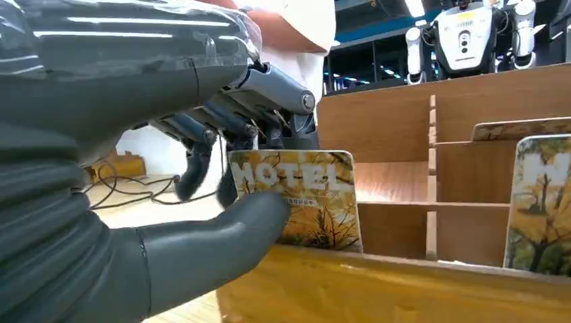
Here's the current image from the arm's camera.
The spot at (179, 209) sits 17.7 inches from the camera.
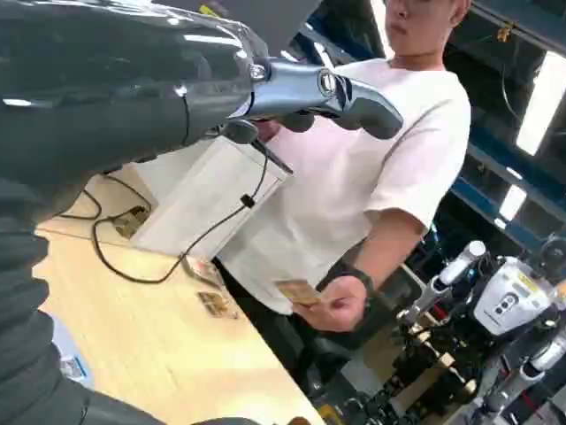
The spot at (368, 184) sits 29.8 inches from the camera.
